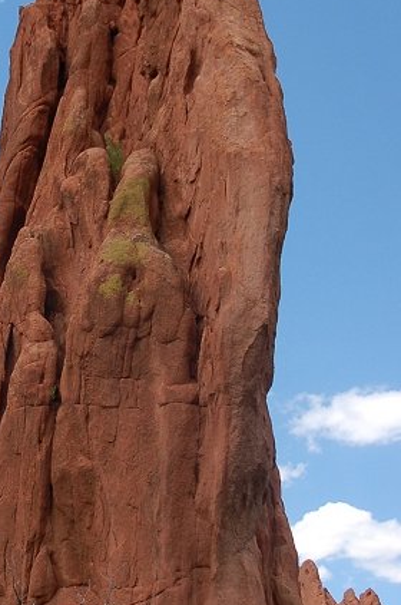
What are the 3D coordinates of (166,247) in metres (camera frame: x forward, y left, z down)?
(32.89, 0.79, -1.30)

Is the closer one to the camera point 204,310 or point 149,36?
point 204,310

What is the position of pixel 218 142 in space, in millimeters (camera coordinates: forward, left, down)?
(32568, -413, -3719)

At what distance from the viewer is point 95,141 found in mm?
38020

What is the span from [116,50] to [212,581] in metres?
17.5

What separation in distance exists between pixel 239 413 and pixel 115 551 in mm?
4031

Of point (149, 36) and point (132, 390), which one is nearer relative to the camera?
point (132, 390)

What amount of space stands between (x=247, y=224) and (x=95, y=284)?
372 centimetres

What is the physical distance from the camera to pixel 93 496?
101 ft

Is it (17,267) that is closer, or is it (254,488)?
(254,488)

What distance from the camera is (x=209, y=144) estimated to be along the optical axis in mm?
33117

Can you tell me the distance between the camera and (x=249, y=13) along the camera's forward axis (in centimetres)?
3521

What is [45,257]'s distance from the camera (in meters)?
35.4

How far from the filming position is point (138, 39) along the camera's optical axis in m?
39.6

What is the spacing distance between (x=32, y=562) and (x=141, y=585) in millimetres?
3278

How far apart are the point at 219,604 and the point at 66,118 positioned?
52.1 feet

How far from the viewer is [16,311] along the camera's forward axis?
34825 mm

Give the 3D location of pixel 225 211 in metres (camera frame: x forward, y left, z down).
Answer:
(31.69, -0.56, -2.06)

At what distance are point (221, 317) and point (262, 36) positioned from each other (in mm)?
8491

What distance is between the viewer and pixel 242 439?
29.1m

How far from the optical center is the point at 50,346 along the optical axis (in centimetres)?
3300
